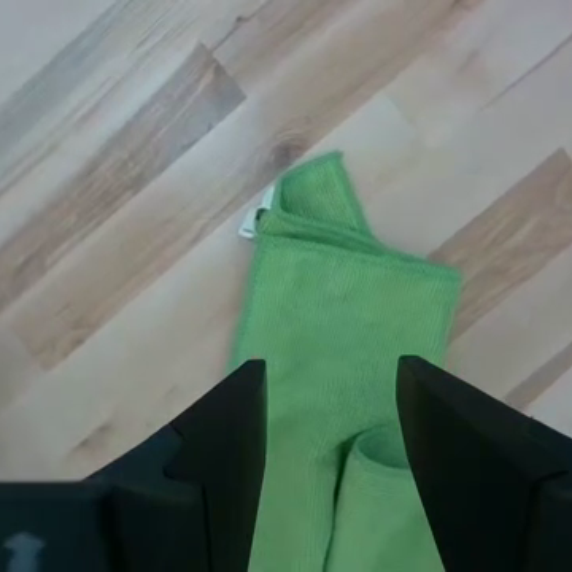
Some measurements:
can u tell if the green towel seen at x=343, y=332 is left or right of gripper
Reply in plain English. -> To center on the green towel seen at x=343, y=332, the arm must translate right.
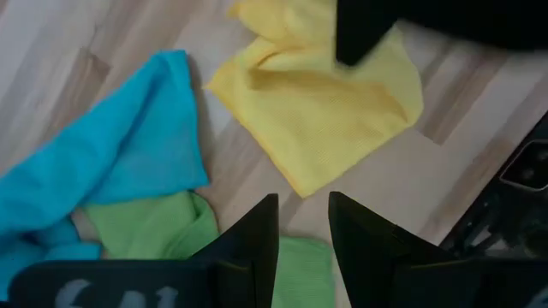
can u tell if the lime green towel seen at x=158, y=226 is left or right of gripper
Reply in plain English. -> To center on the lime green towel seen at x=158, y=226, the arm must translate left.
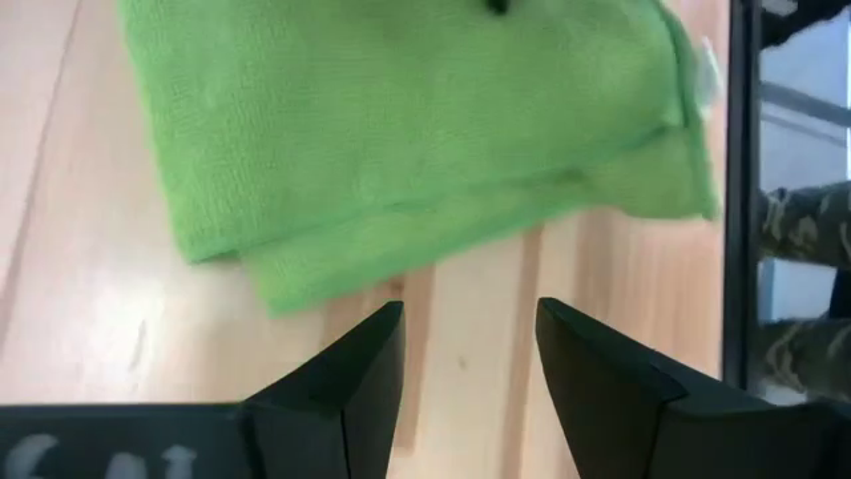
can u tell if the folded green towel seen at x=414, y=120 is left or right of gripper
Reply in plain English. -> To center on the folded green towel seen at x=414, y=120, the arm must translate left.
